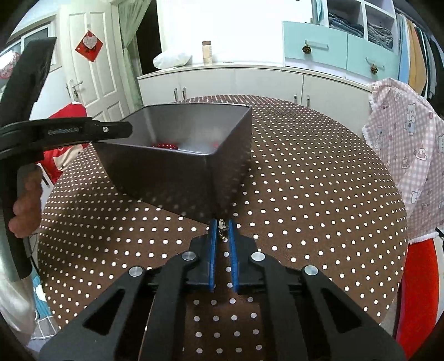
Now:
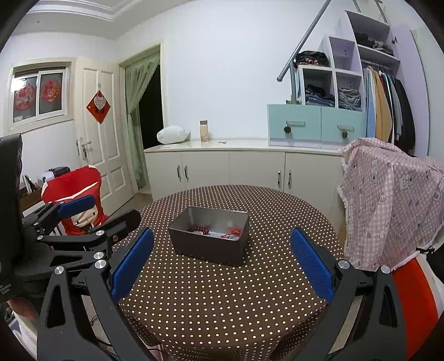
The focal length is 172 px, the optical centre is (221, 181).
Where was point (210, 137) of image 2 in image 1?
[214, 59]
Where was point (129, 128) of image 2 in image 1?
[126, 61]
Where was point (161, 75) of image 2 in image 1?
[157, 3]
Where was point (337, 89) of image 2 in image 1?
[366, 21]
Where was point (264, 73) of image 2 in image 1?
out of view
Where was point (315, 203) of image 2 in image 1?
hidden
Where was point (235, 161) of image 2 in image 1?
[242, 80]
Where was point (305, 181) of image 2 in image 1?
[326, 111]
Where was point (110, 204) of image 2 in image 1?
hidden
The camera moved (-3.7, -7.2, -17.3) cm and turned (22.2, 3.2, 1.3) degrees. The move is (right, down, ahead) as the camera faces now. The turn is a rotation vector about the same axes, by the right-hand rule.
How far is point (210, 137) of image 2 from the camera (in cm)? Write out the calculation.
Same point in image 1: (214, 59)
Lens distortion: too large to triangulate
Estimated depth ≈ 162.4 cm
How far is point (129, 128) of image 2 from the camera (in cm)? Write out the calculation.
Same point in image 1: (126, 61)
Lens distortion: too large to triangulate
Estimated depth ≈ 213.5 cm
